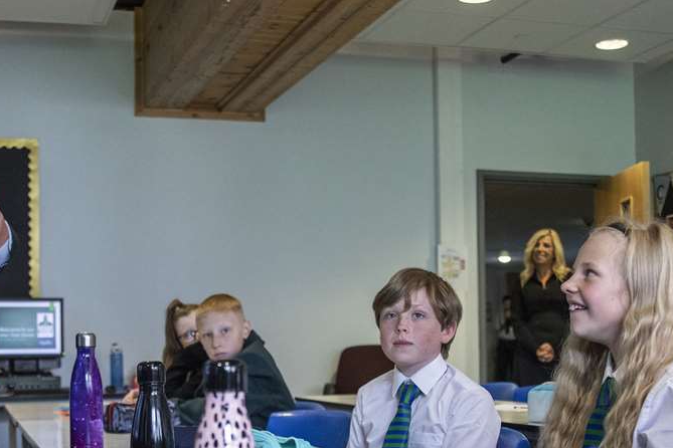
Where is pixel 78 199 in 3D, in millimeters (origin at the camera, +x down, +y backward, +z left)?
(-143, -6318, 1531)

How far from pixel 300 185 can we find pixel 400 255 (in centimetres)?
80

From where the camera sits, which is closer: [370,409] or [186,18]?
[370,409]

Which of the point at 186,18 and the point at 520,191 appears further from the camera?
the point at 520,191

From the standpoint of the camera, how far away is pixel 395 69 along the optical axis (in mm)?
7103

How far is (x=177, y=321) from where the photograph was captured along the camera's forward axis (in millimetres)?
4735

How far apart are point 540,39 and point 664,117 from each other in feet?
4.54

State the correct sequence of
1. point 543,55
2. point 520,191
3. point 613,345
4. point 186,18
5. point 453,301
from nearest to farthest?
point 613,345 < point 453,301 < point 186,18 < point 543,55 < point 520,191

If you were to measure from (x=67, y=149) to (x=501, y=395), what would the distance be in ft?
9.92

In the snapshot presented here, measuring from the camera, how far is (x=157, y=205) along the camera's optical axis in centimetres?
645

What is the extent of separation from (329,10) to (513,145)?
2.85 metres

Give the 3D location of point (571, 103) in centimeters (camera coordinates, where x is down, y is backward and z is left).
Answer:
(-80, -749, -160)

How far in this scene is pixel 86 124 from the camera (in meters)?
6.38

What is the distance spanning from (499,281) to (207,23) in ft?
20.3

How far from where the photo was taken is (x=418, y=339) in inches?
93.2

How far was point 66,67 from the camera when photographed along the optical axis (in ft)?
21.0

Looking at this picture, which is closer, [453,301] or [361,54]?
[453,301]

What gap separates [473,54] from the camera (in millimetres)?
7242

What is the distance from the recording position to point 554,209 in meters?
10.7

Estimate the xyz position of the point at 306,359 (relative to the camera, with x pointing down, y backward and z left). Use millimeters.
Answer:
(847, -6608, 190)

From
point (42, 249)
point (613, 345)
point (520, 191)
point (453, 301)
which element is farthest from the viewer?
point (520, 191)

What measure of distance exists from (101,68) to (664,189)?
12.3ft

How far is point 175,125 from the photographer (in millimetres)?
6558
